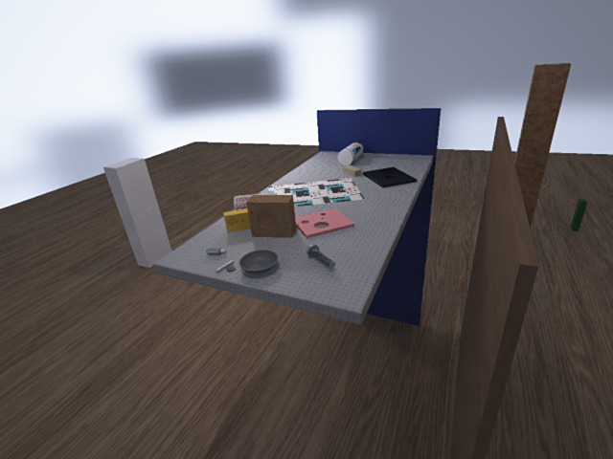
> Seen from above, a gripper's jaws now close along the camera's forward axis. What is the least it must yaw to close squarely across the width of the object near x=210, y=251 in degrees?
8
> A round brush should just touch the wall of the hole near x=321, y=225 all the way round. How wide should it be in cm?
4.0
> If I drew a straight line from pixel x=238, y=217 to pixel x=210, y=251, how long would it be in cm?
13.4
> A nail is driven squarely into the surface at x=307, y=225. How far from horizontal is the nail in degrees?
87
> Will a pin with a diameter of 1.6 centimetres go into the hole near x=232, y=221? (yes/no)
Yes
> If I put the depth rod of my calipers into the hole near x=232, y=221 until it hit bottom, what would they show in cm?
0.9
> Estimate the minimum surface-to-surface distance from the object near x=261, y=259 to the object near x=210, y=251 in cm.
6.9
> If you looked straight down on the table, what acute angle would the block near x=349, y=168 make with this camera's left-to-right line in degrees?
61
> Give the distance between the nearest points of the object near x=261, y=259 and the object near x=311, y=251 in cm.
6.4
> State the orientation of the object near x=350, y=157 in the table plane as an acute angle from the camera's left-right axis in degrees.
62
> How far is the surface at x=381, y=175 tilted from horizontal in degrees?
3
